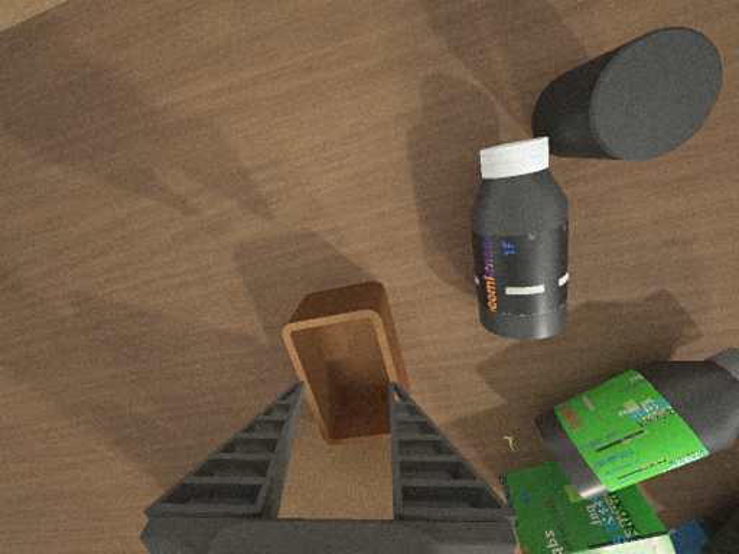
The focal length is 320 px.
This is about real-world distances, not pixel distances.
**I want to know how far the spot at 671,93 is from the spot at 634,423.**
About 6.8 in.

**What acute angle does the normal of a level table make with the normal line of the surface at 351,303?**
About 90 degrees.

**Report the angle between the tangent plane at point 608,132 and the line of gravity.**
About 90 degrees.

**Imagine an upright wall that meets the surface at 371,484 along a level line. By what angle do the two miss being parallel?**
About 0 degrees.

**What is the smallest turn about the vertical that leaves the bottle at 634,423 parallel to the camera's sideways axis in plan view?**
About 41 degrees.

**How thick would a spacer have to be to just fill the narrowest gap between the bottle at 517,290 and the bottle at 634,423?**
About 2.7 in.

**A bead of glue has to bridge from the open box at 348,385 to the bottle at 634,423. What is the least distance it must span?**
About 3.4 in.

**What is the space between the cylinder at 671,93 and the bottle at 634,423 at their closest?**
About 5.3 in.

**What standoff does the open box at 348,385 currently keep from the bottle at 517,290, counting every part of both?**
About 2.1 in.

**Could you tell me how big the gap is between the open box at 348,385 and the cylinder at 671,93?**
About 4.7 in.

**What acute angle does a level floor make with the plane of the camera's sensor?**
About 22 degrees.

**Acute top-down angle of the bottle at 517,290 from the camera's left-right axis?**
About 78 degrees.

